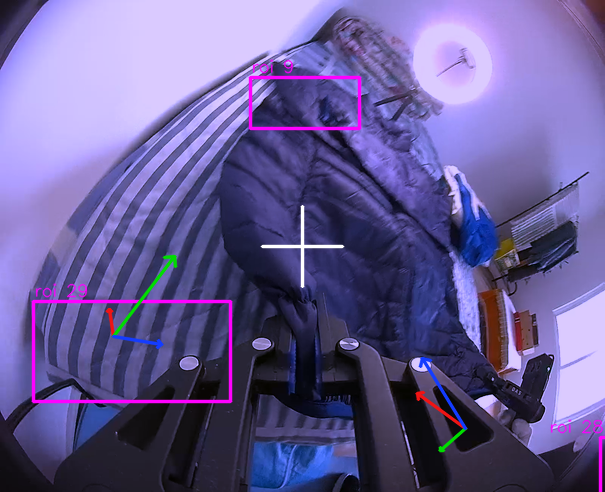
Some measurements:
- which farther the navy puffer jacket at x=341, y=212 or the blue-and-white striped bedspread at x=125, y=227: navy puffer jacket
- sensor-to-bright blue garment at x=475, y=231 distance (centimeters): 61.6
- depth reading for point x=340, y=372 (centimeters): 6.6
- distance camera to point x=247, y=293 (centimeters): 21.1
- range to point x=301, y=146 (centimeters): 32.1
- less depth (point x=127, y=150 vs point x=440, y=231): point x=127, y=150
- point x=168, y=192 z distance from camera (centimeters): 20.1
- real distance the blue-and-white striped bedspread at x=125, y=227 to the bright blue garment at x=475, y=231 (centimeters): 85.4
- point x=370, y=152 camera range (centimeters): 46.2
